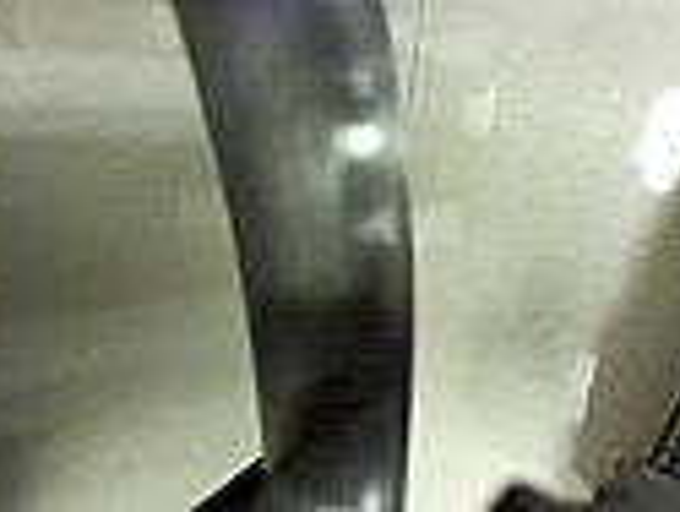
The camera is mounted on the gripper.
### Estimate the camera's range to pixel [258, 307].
Approximately 11.7 centimetres.

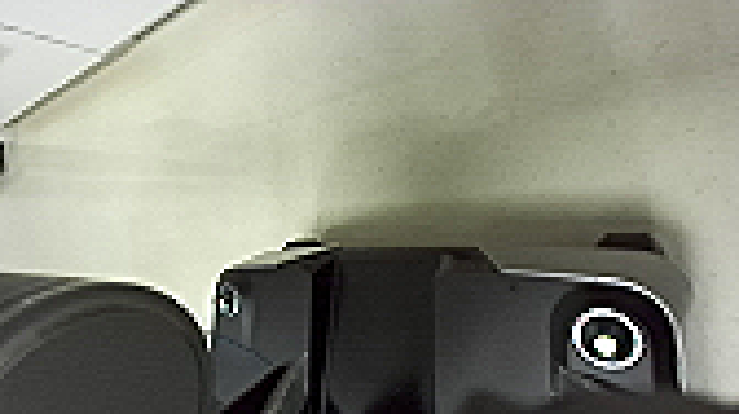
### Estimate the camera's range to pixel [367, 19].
Approximately 84.9 centimetres.

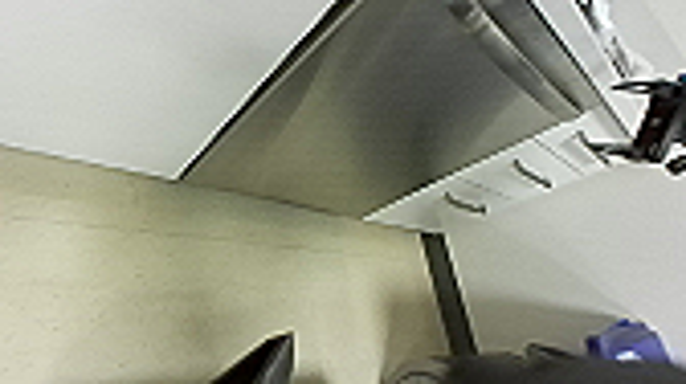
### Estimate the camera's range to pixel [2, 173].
Approximately 73.6 centimetres.

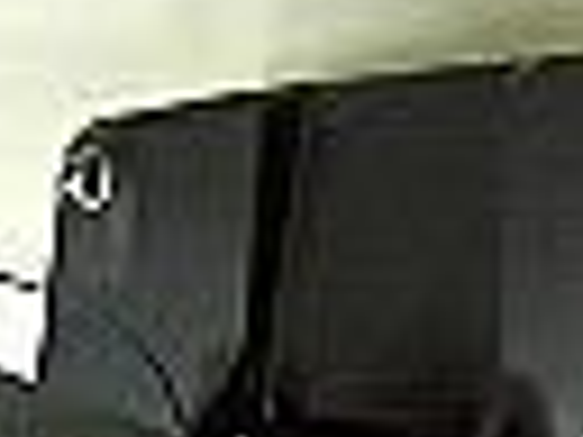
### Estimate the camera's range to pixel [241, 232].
Approximately 60.3 centimetres.

